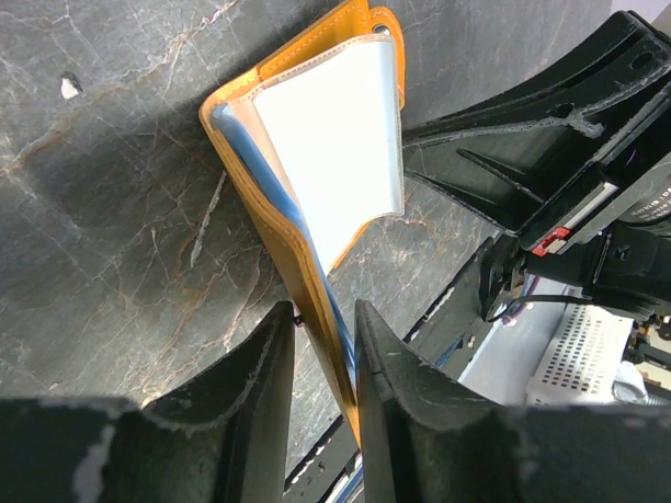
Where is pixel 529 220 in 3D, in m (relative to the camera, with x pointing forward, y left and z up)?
(0.234, -0.095, 0.015)

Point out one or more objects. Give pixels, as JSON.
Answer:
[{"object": "orange cover", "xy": [295, 264]}]

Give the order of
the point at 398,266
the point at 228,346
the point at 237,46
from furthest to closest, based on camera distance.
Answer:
the point at 398,266 → the point at 228,346 → the point at 237,46

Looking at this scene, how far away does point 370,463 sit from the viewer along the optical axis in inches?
3.78

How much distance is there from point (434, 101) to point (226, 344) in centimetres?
17.8

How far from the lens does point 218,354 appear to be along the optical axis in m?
0.185

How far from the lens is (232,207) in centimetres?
17.0

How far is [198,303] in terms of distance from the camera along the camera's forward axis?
169 mm

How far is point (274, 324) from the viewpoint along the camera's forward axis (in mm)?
116

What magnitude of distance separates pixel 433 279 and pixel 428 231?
4.4 cm

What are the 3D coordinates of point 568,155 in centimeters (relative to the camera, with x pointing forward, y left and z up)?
(22.0, -10.8, 4.5)

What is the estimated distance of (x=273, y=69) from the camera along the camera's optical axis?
159mm

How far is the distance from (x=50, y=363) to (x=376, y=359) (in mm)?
96

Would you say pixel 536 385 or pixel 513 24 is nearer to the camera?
pixel 513 24

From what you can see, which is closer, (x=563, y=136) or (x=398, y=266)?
(x=563, y=136)

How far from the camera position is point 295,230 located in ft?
0.408

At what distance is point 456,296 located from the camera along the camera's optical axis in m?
0.385

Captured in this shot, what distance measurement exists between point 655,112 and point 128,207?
0.664ft
